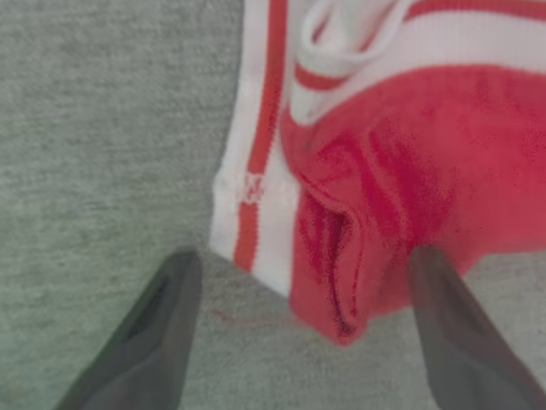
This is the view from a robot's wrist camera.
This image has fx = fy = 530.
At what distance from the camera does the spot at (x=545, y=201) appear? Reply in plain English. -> Depth: 11.3 cm.
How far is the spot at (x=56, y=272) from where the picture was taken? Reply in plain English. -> Maybe 10.3 cm.
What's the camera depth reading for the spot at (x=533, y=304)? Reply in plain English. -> 12.1 cm.
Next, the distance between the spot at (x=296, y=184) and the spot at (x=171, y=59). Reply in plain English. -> About 3.3 cm.
